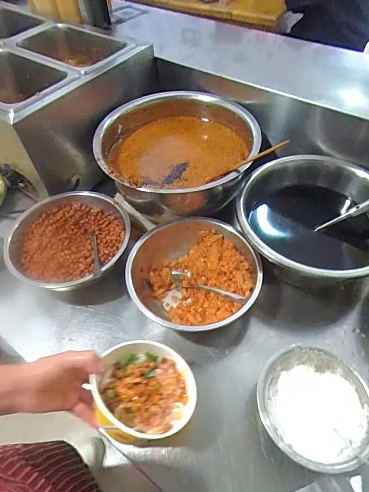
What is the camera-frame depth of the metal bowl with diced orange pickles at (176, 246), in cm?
55.0
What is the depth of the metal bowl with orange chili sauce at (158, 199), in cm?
65.4
